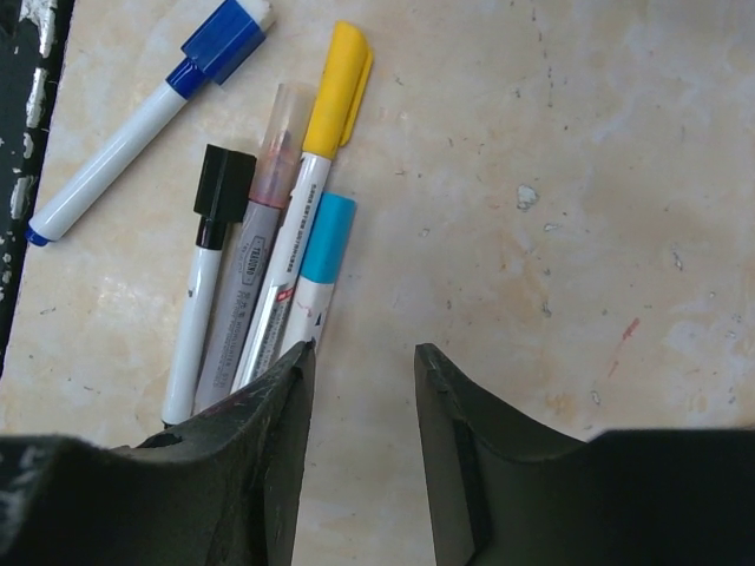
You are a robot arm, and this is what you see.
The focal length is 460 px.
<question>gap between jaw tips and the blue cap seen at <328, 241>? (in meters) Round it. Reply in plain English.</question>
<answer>Distance from the fingertips to the blue cap seen at <328, 241>: 0.04m.</answer>
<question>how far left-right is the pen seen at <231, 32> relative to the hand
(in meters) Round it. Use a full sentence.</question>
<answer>Centering the tool tip on the pen seen at <231, 32> calls for a sideways translation of 0.04m left.</answer>
